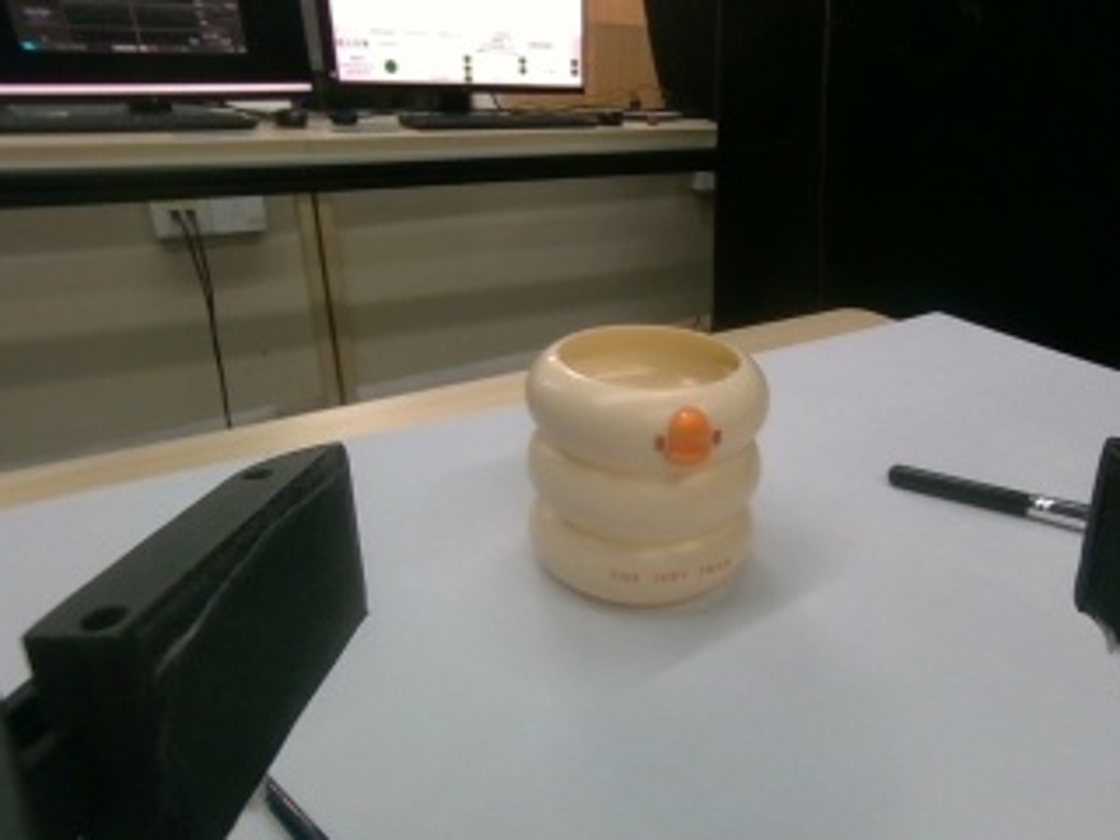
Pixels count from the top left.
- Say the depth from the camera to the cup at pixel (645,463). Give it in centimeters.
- About 28.8 cm from the camera.
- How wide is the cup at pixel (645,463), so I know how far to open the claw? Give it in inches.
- I'd estimate 3.8 in.
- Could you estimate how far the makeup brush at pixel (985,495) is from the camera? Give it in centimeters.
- It's roughly 40.7 cm from the lens.
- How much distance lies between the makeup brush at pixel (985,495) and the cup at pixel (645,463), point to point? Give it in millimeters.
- 219 mm
